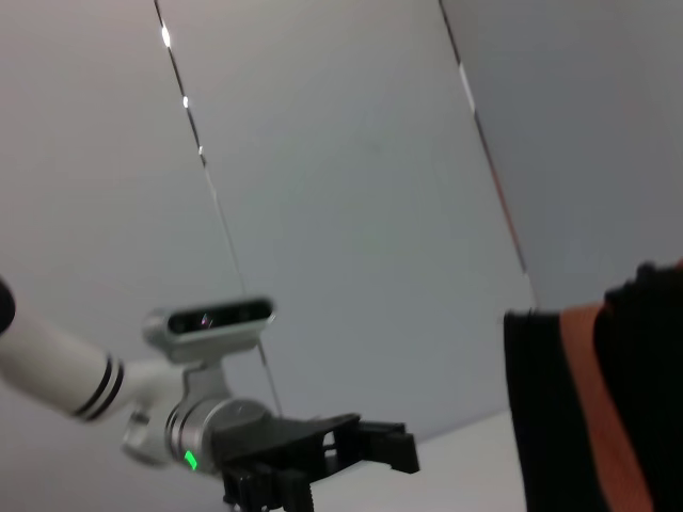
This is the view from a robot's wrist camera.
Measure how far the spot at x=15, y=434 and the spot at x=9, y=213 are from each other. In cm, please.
distance from the spot at x=15, y=434 to the spot at x=9, y=213 is roughly 27.9 cm
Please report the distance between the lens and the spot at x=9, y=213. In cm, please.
The depth of the spot at x=9, y=213 is 82.3 cm.
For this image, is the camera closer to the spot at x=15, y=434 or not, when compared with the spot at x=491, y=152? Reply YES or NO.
YES.
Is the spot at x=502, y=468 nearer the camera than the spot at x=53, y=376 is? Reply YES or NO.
NO.
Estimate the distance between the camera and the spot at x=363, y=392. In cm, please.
Measured from the camera, the spot at x=363, y=392 is 91.5 cm away.
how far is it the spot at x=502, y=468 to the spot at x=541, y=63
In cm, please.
The actual distance between the spot at x=502, y=468 and the spot at x=541, y=63 is close to 50.6 cm.
